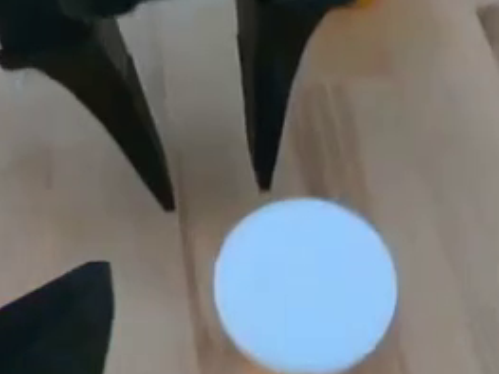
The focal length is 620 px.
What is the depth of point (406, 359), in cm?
20.2
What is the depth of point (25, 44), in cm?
16.1
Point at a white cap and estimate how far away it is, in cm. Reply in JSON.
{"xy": [302, 276], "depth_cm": 14.7}
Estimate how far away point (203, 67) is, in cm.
25.4
